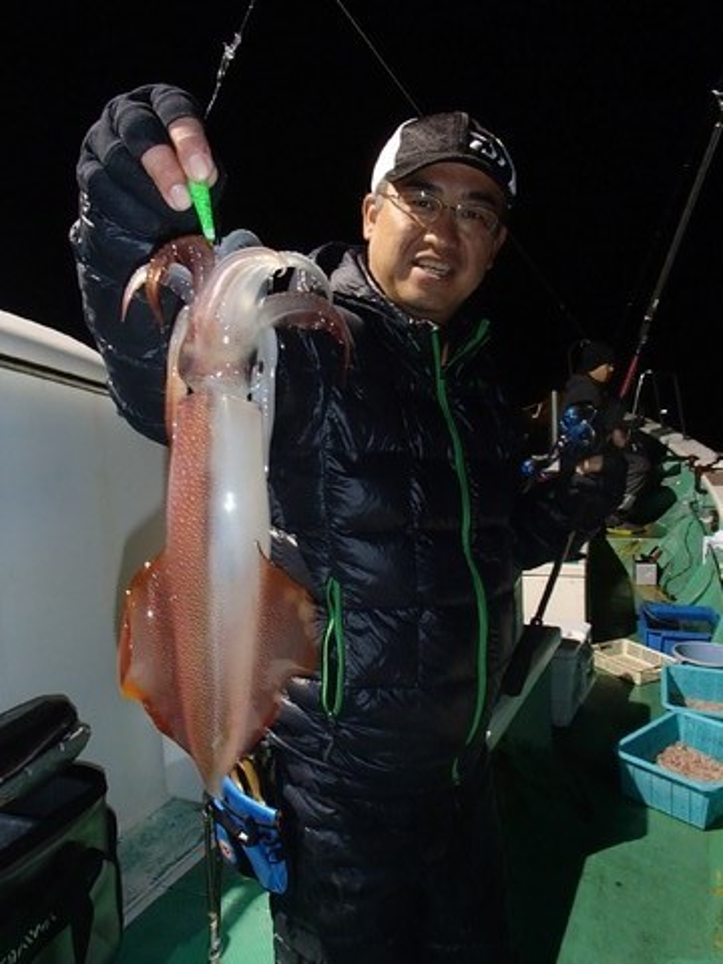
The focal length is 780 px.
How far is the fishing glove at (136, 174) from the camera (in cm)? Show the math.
Edge pixels: (154, 84), (154, 237)
Physical size ~ 10.8 cm
Size in pixels = 237 - 84 = 153 px
Distance = focal length * physical size / size in pixels = 780 * 10.8 / 153 = 55.1 cm
